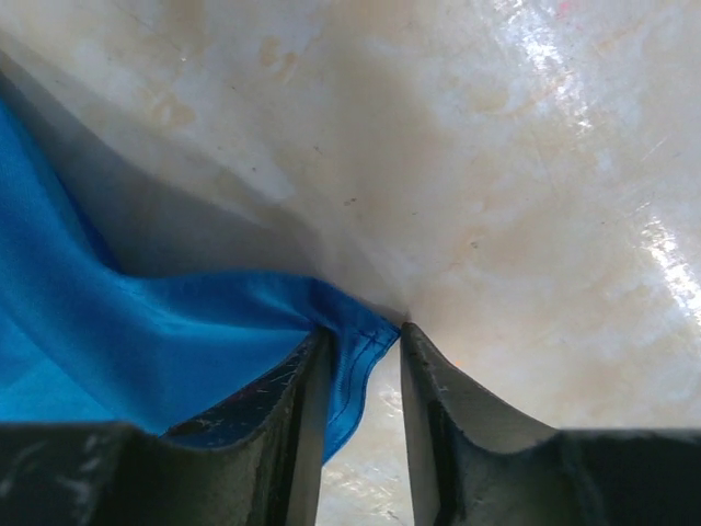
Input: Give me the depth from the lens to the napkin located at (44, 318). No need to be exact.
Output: 15 cm
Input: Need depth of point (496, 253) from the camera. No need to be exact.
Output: 13 cm
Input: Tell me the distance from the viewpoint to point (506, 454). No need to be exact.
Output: 4 cm
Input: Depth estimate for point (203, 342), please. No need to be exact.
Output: 15 cm
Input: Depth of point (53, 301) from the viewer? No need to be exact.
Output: 14 cm
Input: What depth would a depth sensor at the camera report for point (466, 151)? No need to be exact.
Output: 12 cm
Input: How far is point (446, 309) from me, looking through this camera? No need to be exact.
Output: 15 cm
